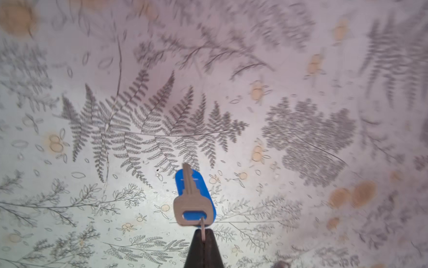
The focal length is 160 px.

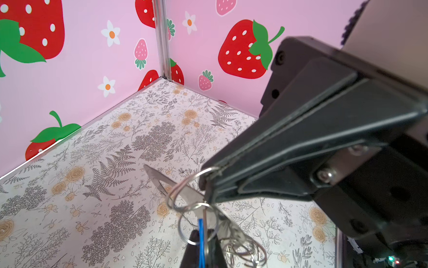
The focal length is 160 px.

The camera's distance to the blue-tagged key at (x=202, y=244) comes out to 7.6cm.
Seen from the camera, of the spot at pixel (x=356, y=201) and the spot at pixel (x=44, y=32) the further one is the spot at pixel (x=44, y=32).
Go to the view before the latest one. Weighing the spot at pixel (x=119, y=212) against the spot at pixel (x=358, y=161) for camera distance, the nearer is the spot at pixel (x=119, y=212).
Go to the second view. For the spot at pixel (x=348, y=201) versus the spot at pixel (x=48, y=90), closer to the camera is the spot at pixel (x=348, y=201).
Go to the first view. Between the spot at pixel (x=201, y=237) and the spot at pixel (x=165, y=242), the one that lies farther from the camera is the spot at pixel (x=165, y=242).
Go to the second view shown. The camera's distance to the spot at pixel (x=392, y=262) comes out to 33.8cm.
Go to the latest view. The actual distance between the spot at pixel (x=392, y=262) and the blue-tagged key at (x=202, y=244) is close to 49.1cm.
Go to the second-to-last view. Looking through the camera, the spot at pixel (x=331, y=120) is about 18.9cm away.
